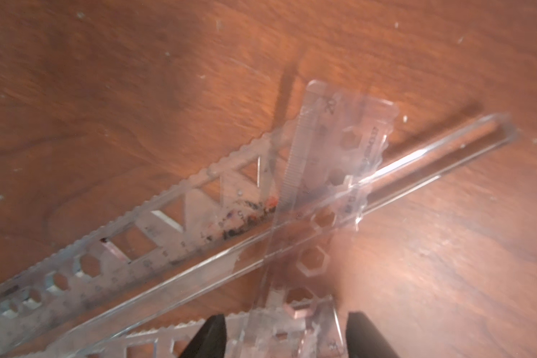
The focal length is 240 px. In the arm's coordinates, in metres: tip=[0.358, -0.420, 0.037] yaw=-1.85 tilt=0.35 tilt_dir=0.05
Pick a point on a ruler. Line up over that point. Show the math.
Ruler: pixel (307, 341)
Spot straight below the gripper: (294, 291)
Offset right in the image ≈ 0.006 m
Offset up in the image ≈ -0.024 m
Image right, in the arm's axes = (cos(yaw), sin(yaw)) = (cos(-1.85), sin(-1.85)) = (-0.276, -0.961)
Image up, in the arm's axes = (-sin(yaw), cos(yaw)) = (0.961, -0.276)
Move = offset right × image right + offset up × image up = 0.006 × (-0.276, -0.961) + (-0.024) × (0.961, -0.276) = (-0.025, 0.001) m
Goal = tip + move = (0.358, -0.420) + (-0.025, 0.001) = (0.333, -0.419) m
Distance to move = √((-0.025)² + 0.001²) = 0.025 m
Lined up before moving (within 0.02 m)? 0.025 ≥ 0.02, so no
